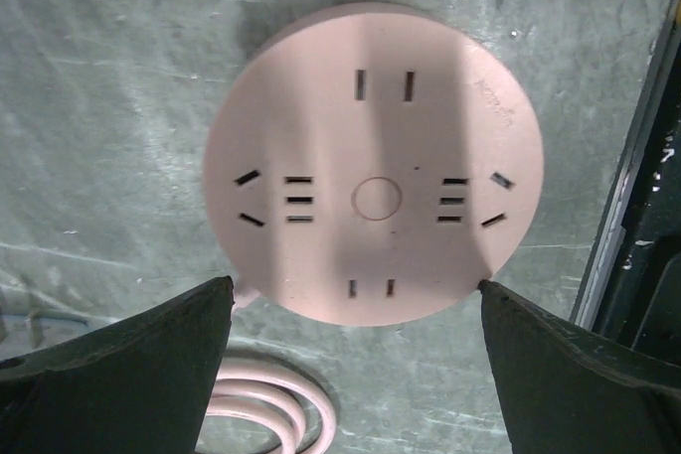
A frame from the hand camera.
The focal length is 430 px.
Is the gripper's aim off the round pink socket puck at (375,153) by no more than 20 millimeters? no
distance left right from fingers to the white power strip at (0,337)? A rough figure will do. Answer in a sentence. It's 135 millimeters to the left.
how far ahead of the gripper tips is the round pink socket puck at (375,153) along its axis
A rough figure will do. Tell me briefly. Around 12 millimeters to go.
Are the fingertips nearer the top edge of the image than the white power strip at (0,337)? Yes.
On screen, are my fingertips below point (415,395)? No.
